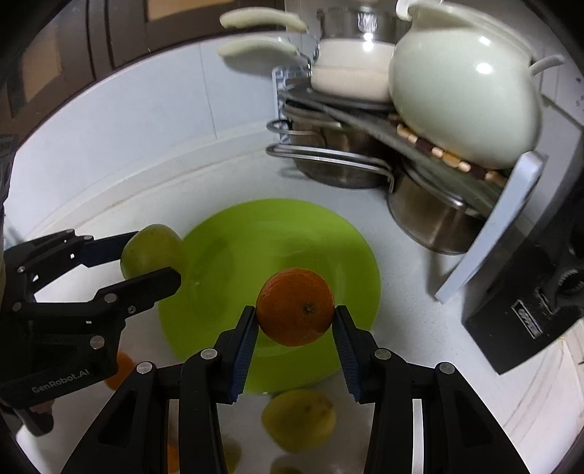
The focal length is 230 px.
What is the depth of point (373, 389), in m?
0.06
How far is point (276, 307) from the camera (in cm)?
10.5
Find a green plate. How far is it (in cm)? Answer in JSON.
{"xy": [256, 239], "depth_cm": 26.2}
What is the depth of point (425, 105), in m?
0.12
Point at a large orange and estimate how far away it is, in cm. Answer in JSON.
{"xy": [295, 305], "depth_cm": 10.4}
